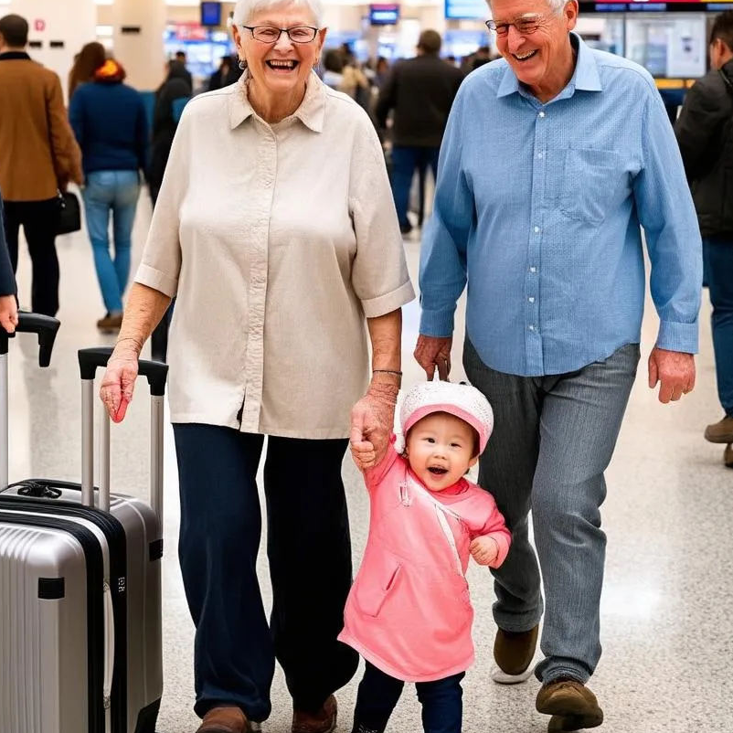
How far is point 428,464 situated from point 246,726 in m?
0.66

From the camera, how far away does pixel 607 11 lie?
17318mm

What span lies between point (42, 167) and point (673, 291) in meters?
5.68

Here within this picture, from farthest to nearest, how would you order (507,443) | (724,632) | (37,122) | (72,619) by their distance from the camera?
1. (37,122)
2. (724,632)
3. (507,443)
4. (72,619)

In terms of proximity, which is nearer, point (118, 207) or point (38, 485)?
point (38, 485)

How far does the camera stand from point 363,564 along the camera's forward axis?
3.09 metres

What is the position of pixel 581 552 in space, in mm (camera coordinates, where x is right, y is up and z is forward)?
(470, -406, 3337)

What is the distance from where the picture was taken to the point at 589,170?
10.7 feet

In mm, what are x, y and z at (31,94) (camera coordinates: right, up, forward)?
(-1834, 1489, 8350)

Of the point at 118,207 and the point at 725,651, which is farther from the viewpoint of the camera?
the point at 118,207

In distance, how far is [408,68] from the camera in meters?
13.9

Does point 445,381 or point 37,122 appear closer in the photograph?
point 445,381

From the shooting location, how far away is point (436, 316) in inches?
139

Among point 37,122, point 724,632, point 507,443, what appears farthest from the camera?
point 37,122

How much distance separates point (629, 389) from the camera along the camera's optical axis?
3428mm

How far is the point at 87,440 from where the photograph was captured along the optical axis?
10.1ft

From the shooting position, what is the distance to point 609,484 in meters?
5.89

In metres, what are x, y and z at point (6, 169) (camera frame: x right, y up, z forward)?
(-1.96, 1.07, 8.32)

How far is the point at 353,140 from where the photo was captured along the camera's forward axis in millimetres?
3112

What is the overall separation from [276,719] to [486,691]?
55cm

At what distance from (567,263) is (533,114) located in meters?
0.33

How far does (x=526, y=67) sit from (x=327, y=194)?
52 centimetres

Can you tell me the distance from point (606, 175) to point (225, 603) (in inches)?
47.6
